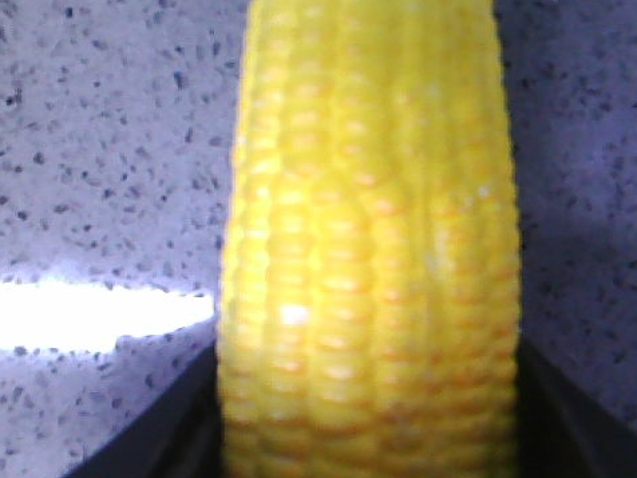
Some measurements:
Question: What is the distance between the camera and the corn at (370,255)? Use centimeters.
Answer: The corn at (370,255) sits about 8.3 cm away.

Question: Where along the depth axis is pixel (379,320), counting from the camera? Use centimeters.
Answer: Pixel (379,320) sits about 8.3 cm away.

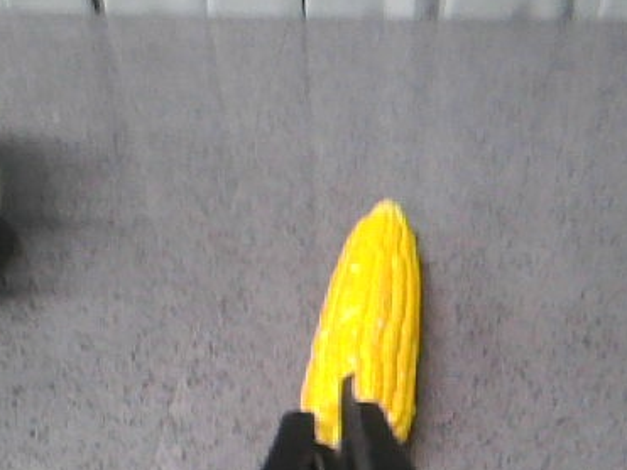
Question: What is the distance between the camera and the corn at (370,315)? Use centimeters.
Answer: The corn at (370,315) sits about 38.8 cm away.

Question: Where along the depth axis is pixel (38,27), counting from the camera? Use centimeters.
Answer: Pixel (38,27) sits about 76.8 cm away.

